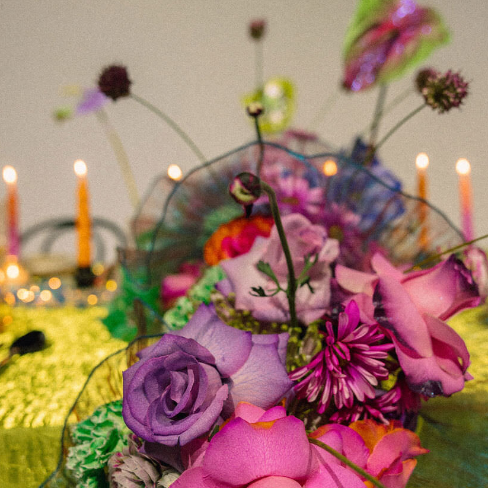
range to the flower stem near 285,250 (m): 0.355
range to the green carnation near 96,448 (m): 0.379
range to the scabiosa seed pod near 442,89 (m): 0.502
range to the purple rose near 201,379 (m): 0.327
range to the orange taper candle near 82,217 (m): 1.023
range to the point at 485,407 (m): 0.504
